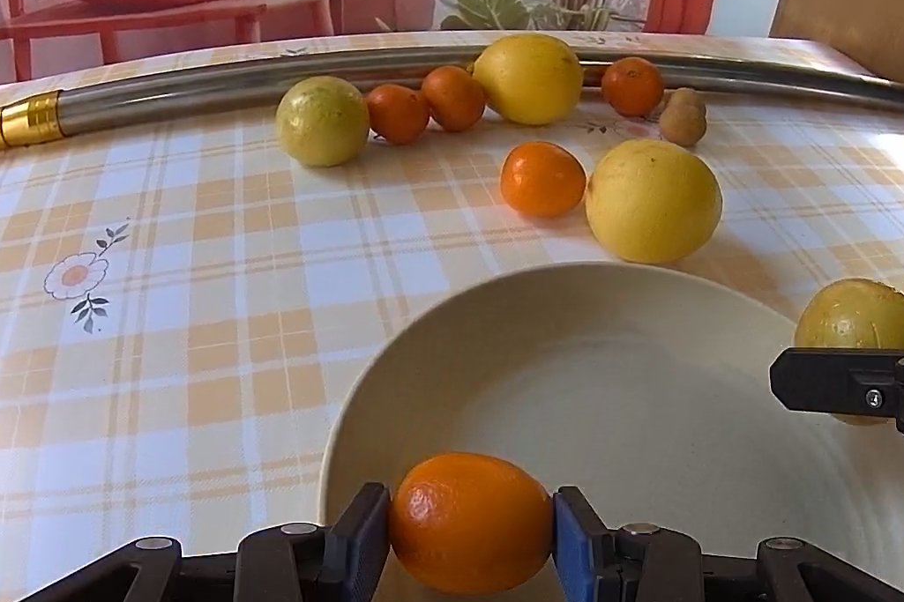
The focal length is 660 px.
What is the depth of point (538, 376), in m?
0.23
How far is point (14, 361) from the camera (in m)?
0.22
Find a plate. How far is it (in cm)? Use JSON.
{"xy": [623, 381], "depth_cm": 23.5}
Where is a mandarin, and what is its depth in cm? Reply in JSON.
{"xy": [471, 520], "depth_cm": 13.7}
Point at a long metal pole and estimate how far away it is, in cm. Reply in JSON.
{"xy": [202, 91], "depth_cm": 34.8}
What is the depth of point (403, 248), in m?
0.28
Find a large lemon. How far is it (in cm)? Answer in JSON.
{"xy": [653, 198], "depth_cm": 25.6}
